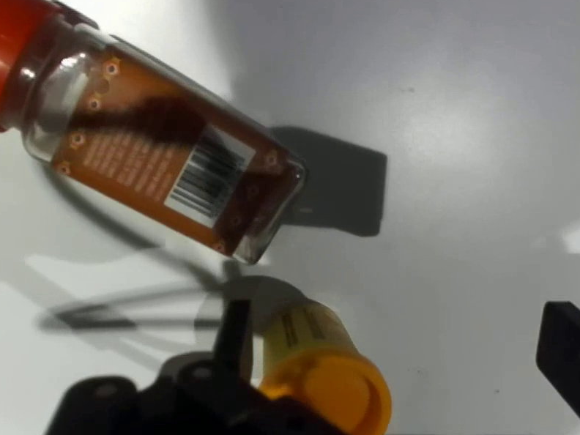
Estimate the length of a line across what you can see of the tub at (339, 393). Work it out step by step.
Actual size ≈ 5.9 cm
Opposite edges: (262, 335), (391, 398)
Apparent size = √((391 - 262)² + (398 - 335)²) = 144 px
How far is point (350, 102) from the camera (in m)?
0.210
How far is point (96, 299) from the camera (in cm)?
23.0
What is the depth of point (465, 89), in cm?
21.3
